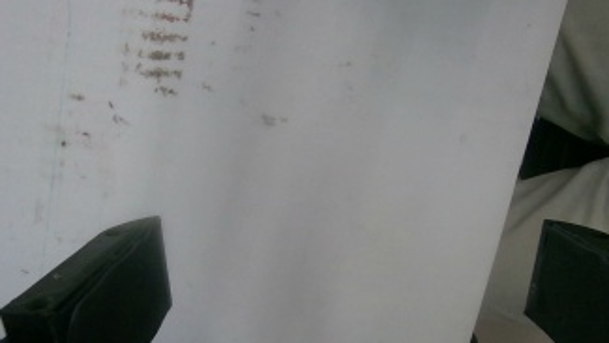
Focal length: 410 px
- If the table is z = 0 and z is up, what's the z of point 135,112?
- Approx. 0.0 inches.
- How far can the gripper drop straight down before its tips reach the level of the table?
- Approx. 6.0 inches.
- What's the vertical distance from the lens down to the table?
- Approx. 10.4 inches.
